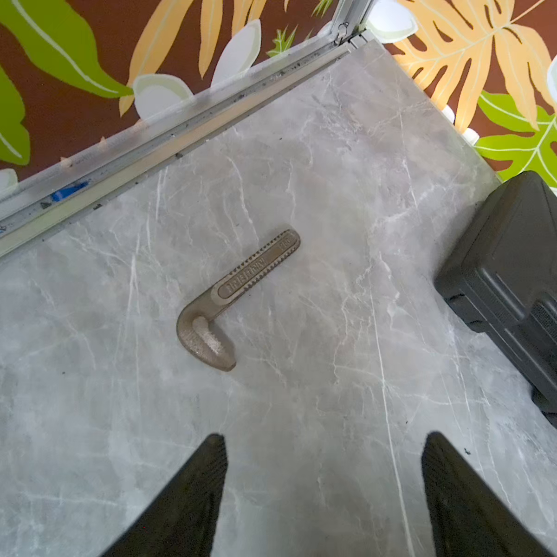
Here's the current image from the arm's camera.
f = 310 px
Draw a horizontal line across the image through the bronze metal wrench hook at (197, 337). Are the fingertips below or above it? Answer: The fingertips appear below the bronze metal wrench hook at (197, 337) in the image.
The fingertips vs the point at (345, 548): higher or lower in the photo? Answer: The fingertips are higher in the photo.
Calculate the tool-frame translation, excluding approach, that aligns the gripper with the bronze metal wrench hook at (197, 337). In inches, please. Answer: In the end effector's frame, pointing the fingers straight at the bronze metal wrench hook at (197, 337) calls for a shift of 3.4 inches to the left and 1.7 inches down.
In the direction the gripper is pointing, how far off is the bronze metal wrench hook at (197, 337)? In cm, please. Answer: 11.0 centimetres more.
